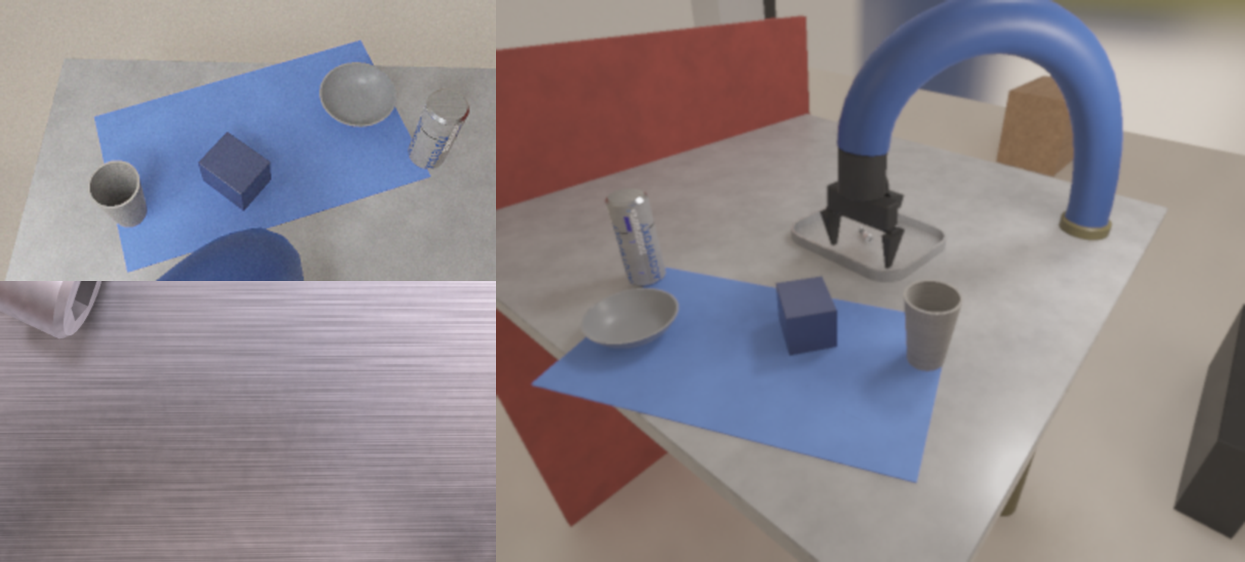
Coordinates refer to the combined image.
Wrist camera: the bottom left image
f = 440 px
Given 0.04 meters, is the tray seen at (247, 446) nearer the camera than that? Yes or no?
No.

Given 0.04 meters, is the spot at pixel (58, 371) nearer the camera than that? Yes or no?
No.

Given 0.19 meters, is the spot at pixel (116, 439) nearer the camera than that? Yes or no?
Yes.

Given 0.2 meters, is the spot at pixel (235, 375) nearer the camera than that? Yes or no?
Yes.

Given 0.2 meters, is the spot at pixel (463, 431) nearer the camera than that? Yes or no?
Yes.

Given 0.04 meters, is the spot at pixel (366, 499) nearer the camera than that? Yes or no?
No.

